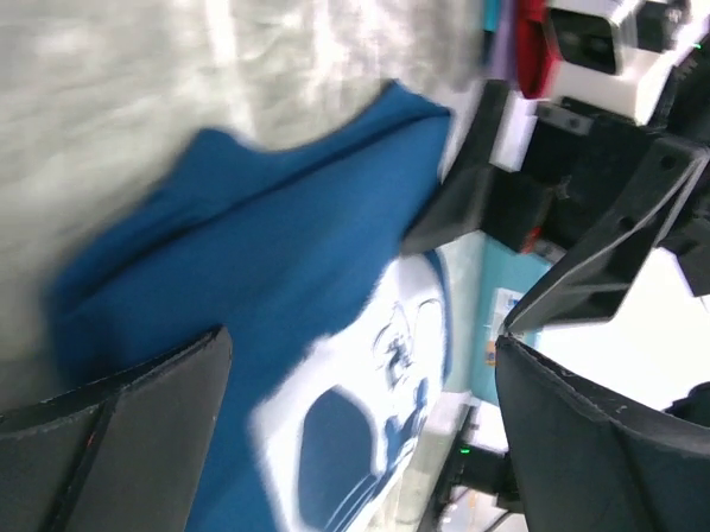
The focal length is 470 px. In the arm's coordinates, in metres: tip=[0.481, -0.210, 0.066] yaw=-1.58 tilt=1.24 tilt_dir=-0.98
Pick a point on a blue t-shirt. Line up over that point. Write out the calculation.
Blue t-shirt: at (273, 246)
Where the gripper would land: (259, 323)
Error right in the image ≈ 0.012 m
Error up in the image ≈ 0.025 m
Image right, in the arm's axes = (cos(yaw), sin(yaw)) = (cos(-1.58), sin(-1.58)) = (-0.009, -1.000)
Image up, in the arm's axes = (-sin(yaw), cos(yaw)) = (1.000, -0.009)
Move = error right × image right + error up × image up = 0.012 × (-0.009, -1.000) + 0.025 × (1.000, -0.009) = (0.025, -0.012) m
Goal = tip + move = (0.481, -0.210) + (0.025, -0.012) = (0.506, -0.222) m
Distance to move = √(0.025² + (-0.012)²) = 0.028 m
Already lined up (within 0.02 m)? 0.028 ≥ 0.02, so no
